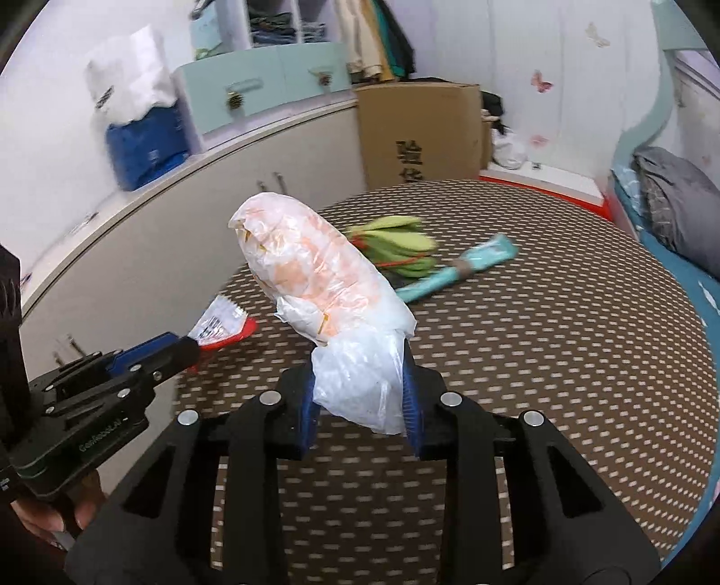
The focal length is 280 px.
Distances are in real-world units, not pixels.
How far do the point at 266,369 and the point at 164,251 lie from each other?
581 millimetres

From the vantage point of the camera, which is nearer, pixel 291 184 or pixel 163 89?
pixel 163 89

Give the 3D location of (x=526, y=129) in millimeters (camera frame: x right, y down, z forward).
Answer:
(914, -827, 1150)

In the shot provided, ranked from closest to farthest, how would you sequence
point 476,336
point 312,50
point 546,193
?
point 476,336, point 312,50, point 546,193

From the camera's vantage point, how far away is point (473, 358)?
17.7 cm

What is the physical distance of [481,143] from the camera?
3.436ft

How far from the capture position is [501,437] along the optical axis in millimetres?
60

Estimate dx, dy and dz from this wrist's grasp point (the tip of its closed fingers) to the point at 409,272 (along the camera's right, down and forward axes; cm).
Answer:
(4.3, -4.3, 11.2)

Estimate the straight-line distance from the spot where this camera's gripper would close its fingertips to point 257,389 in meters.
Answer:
0.100

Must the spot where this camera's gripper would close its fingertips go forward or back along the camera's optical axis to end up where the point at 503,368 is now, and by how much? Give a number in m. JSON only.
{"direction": "forward", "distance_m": 0.036}

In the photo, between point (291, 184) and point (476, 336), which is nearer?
point (476, 336)

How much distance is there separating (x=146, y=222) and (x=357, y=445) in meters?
0.664

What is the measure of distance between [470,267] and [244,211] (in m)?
0.188

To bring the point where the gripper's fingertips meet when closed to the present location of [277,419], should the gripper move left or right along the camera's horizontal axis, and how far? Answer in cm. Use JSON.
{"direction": "left", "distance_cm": 2.4}

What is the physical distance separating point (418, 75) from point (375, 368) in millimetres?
1734

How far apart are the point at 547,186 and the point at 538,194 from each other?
3.276ft

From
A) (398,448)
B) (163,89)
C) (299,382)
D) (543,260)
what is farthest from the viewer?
(163,89)

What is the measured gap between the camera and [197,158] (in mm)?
609

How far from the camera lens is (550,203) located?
0.320 metres

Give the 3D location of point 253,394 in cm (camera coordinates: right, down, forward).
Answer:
(-7.7, 8.2, 17.6)

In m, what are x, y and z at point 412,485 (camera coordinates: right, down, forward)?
(0.029, 0.115, 0.121)

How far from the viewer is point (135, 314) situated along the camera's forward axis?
52.4 centimetres

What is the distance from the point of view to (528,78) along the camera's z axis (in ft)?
3.127

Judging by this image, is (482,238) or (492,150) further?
(492,150)

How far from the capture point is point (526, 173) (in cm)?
113.0

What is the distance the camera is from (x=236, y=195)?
708 mm

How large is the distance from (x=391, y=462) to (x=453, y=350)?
8.9 centimetres
